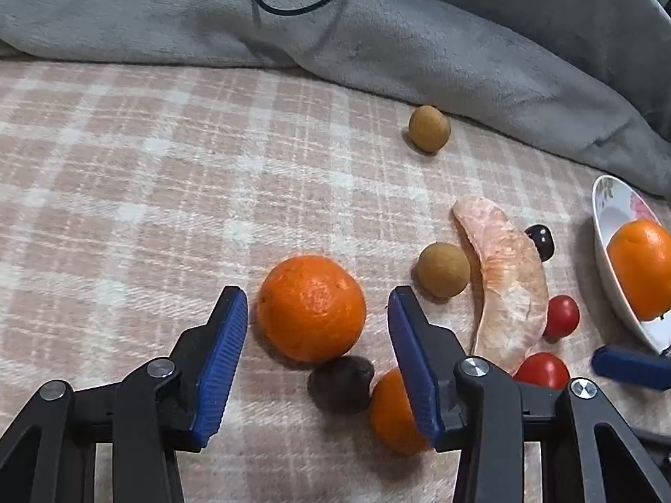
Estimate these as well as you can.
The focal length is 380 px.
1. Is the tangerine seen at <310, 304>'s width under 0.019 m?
No
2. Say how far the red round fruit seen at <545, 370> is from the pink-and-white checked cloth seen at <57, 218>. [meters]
0.228
